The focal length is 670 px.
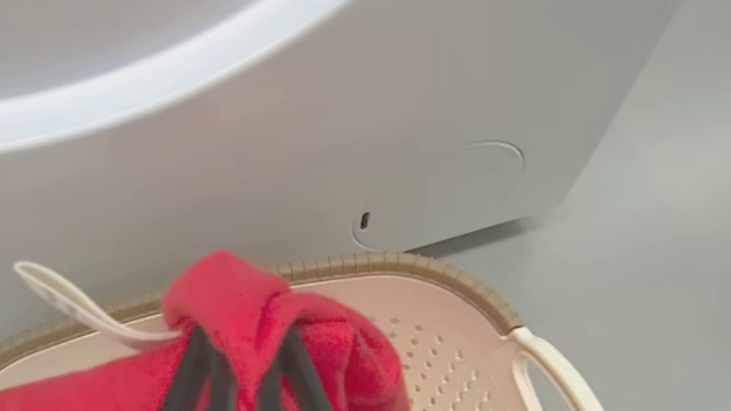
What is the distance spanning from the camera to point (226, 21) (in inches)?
9.15

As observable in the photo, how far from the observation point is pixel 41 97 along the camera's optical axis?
0.739 feet

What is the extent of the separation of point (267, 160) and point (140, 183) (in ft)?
0.195

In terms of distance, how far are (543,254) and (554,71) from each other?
0.210 meters

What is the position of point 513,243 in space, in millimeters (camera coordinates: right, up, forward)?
(108, -30, 523)

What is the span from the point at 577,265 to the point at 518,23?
0.275m

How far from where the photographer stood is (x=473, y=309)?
0.307 m

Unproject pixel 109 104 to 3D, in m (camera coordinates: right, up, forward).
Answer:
(-0.092, 0.037, 0.234)

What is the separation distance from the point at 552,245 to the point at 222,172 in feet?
1.026

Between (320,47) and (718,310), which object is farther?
(718,310)

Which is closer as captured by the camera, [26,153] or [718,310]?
[26,153]

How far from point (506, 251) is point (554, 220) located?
55mm

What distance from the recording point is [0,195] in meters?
0.249

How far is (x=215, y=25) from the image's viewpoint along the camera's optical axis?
23.2 cm

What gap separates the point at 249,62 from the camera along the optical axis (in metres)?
0.249

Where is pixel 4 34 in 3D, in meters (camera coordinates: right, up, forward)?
(-0.118, 0.057, 0.208)

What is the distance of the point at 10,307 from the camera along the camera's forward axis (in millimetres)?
316

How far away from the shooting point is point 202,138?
27.3 cm

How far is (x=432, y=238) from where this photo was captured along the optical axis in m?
0.477

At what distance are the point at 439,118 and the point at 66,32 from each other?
18.5cm
